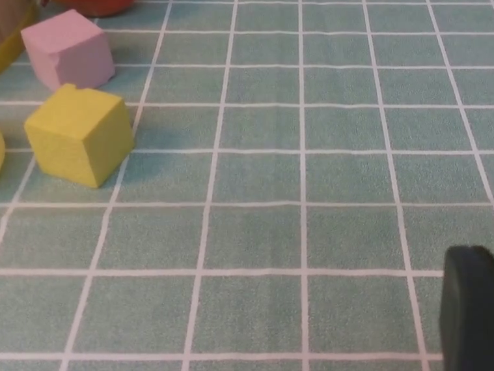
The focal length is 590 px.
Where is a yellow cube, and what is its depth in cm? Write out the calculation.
Pixel: (78, 127)
Endpoints: (27, 119), (131, 149)
Apparent size = sqrt((131 - 27)^2 + (149 - 119)^2) = 108 px
Actual size: about 5.4 cm
Depth = focal length * actual size / apparent size = 590 * 5.4 / 108 = 29.5 cm
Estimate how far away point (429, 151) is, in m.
0.331
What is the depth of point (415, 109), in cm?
35.7
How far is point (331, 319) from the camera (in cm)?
25.5
